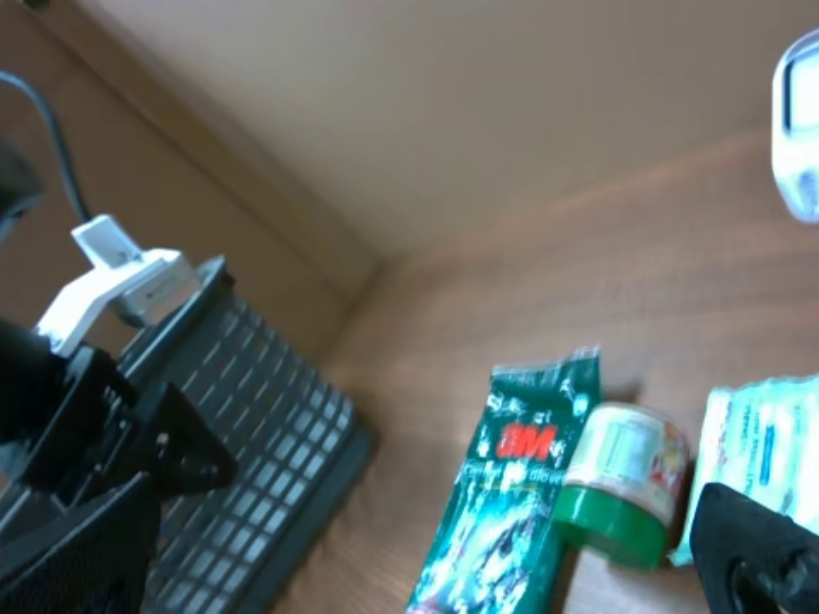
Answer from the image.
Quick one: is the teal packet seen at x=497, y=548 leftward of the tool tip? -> No.
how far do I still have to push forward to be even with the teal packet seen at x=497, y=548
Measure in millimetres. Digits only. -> 226
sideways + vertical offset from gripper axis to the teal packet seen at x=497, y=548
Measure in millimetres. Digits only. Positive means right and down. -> 51, 262
